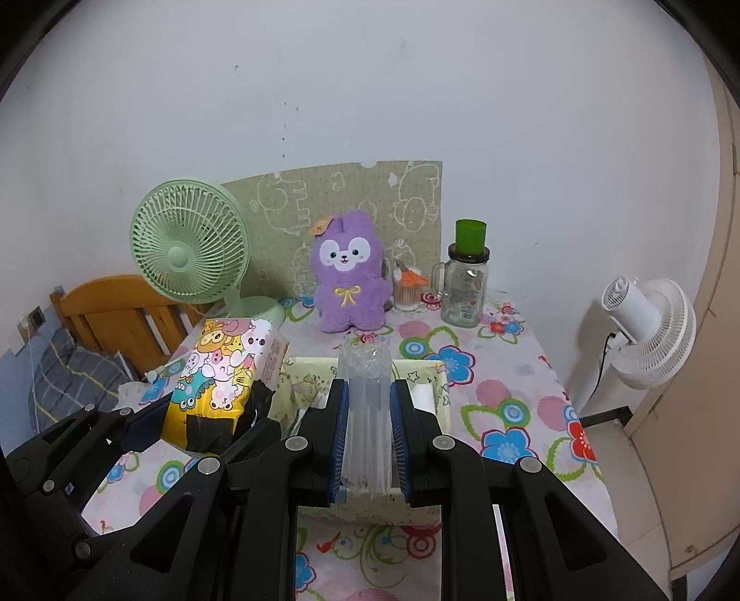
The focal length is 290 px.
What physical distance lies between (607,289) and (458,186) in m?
0.428

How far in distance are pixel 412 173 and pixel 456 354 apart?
13.24 inches

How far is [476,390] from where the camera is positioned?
37.2 centimetres

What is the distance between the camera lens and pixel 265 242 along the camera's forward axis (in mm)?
571

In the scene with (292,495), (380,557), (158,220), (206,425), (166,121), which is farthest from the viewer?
(166,121)

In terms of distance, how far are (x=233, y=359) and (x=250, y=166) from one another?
1.664 ft

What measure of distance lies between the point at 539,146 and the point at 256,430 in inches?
24.96

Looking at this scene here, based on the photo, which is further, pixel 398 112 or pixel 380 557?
pixel 398 112

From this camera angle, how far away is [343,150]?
1.519ft

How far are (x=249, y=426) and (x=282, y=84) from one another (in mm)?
563

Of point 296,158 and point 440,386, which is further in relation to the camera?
point 296,158

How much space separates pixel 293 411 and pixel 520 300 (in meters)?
0.556

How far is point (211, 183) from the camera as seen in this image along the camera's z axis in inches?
12.53

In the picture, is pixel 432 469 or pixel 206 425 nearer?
pixel 432 469

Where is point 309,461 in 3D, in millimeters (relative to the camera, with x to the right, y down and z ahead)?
(-17, 41, 73)

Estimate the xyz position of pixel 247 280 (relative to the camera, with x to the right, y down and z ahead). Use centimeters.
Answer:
(-28.2, -8.5, 62.1)

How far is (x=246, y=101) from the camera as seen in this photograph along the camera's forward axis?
39.7 centimetres

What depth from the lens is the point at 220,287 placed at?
16.19 inches

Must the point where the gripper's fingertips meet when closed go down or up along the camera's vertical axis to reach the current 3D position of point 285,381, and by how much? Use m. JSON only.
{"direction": "down", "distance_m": 0.039}

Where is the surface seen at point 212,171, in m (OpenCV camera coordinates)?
(-0.328, -0.306, 0.479)

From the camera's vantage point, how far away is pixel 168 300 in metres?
0.617

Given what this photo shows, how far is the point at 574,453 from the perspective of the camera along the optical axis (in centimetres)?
25.6

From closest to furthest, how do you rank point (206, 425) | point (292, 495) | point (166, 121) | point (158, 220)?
point (292, 495), point (206, 425), point (158, 220), point (166, 121)

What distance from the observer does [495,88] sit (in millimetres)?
365

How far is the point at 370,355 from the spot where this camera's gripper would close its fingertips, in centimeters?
2.2

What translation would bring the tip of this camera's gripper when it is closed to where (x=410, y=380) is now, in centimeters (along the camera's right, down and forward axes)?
(4.6, 3.3, 17.4)

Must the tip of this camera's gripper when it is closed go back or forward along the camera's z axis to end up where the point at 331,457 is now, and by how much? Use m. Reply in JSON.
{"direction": "back", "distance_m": 0.056}
